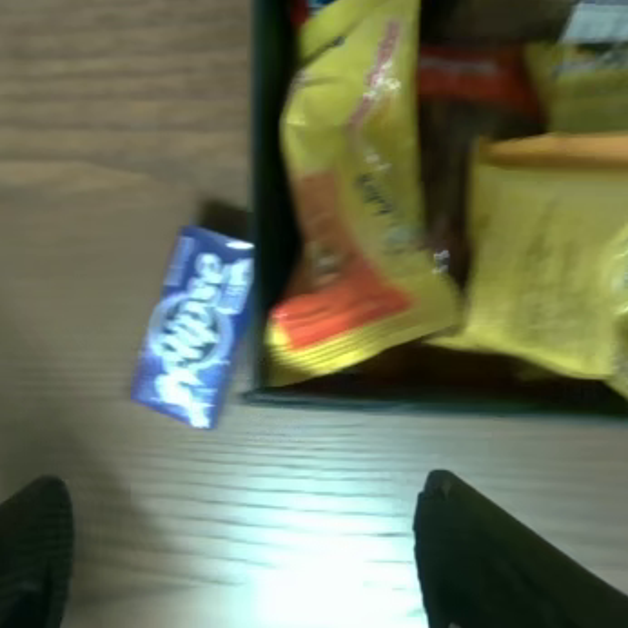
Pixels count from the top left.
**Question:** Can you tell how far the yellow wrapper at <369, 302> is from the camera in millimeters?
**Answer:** 157 millimeters

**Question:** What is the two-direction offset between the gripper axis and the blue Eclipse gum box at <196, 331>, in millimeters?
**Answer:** 19 millimeters left, 36 millimeters down

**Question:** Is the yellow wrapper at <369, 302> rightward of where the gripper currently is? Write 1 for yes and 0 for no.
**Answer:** 1

